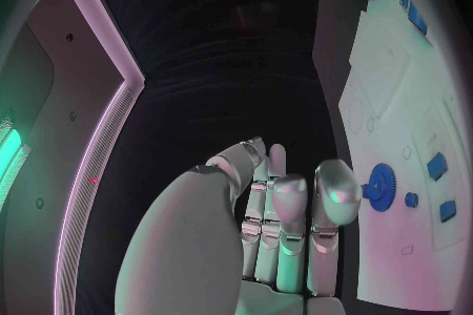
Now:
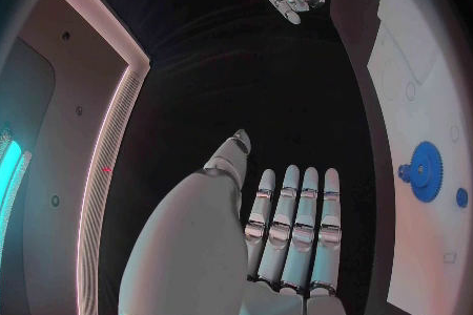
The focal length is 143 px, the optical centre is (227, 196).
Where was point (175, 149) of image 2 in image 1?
[163, 169]
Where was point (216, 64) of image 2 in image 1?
[207, 93]
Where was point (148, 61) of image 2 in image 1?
[143, 80]
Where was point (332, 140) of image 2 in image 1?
[309, 168]
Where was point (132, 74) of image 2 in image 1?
[127, 89]
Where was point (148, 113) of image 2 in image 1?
[139, 131]
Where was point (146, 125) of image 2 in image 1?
[136, 142]
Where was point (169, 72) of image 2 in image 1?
[163, 95]
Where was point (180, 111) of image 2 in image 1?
[170, 134]
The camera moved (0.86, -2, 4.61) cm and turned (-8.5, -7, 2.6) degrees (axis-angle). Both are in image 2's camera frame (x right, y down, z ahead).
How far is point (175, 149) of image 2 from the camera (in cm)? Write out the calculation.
In image 1: (163, 169)
Lens distortion: too large to triangulate
Depth ≈ 87.2 cm
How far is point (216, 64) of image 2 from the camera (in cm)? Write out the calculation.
In image 1: (207, 93)
Lens distortion: too large to triangulate
Depth ≈ 88.1 cm
